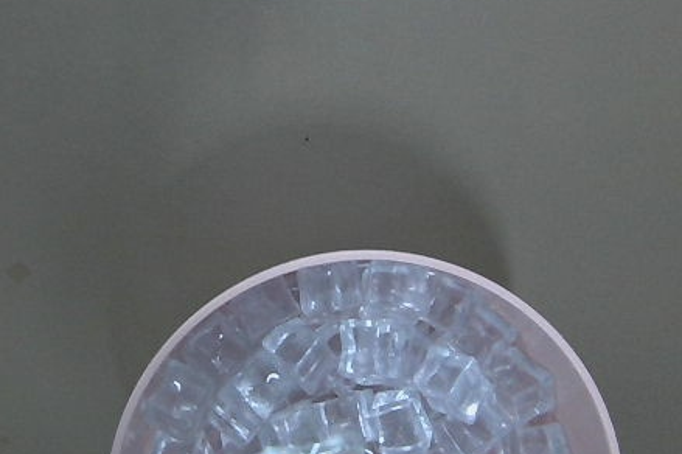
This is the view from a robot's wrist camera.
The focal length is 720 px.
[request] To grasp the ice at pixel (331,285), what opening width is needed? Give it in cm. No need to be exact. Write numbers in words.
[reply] two centimetres
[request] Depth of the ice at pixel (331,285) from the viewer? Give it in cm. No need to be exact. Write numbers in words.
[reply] twenty-eight centimetres
